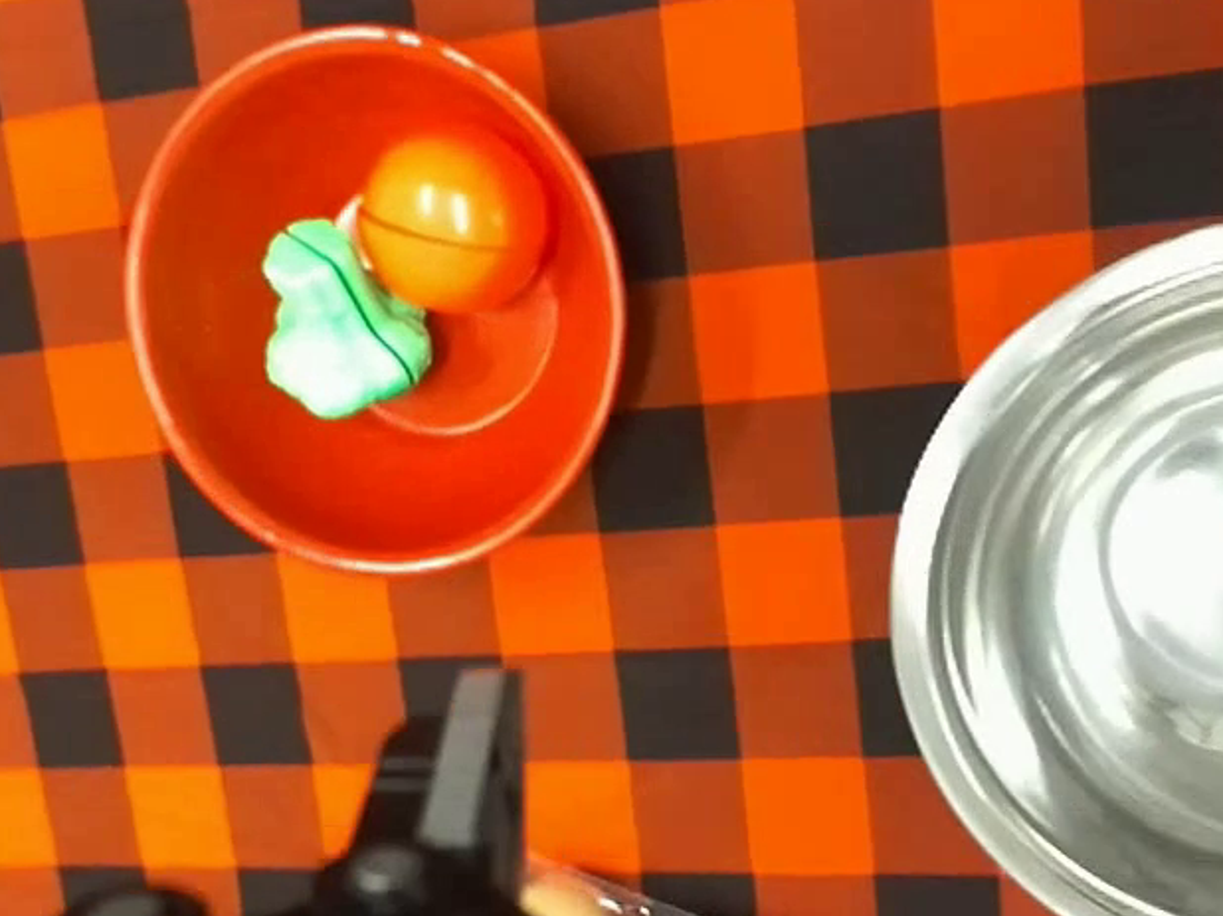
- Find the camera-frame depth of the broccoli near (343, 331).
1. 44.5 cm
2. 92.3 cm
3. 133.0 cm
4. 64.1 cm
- 1
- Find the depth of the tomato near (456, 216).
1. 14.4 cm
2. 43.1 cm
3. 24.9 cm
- 2
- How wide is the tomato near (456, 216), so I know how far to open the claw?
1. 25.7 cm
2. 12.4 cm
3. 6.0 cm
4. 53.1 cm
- 3
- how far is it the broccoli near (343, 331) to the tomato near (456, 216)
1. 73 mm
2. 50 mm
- 2
